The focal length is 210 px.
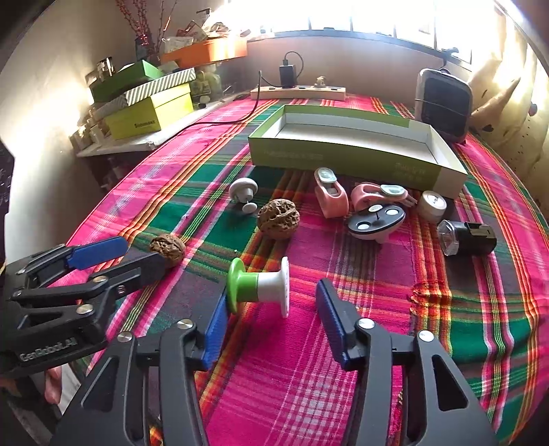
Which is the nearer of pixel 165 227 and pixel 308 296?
pixel 308 296

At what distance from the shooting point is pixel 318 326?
110 millimetres

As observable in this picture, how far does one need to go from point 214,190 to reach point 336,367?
0.190 metres

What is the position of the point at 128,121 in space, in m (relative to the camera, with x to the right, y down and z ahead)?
(-0.402, -0.303, 0.427)

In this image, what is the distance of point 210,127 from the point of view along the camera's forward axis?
1.169 feet

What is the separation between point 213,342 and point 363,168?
18.9 centimetres

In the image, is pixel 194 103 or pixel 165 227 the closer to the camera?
pixel 165 227

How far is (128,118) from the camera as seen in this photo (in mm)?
419

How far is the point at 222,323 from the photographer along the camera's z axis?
8.8cm

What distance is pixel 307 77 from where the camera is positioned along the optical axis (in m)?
0.562

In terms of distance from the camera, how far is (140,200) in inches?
8.67

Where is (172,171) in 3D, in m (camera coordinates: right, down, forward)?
(-0.137, -0.080, 0.256)

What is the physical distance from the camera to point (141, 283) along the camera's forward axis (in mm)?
98

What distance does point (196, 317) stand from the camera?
0.078 metres

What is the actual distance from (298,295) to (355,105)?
458 millimetres

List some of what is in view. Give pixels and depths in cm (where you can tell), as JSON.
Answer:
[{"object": "open green box", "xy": [357, 143]}, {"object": "small white jar", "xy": [432, 206], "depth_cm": 14.0}, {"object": "dark oval dish", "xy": [376, 221], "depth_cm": 13.4}, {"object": "white suction hook", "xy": [243, 192], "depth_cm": 17.5}, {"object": "heater", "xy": [443, 105]}, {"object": "power strip", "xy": [297, 92], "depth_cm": 45.2}]

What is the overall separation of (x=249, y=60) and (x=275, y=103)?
33.2cm
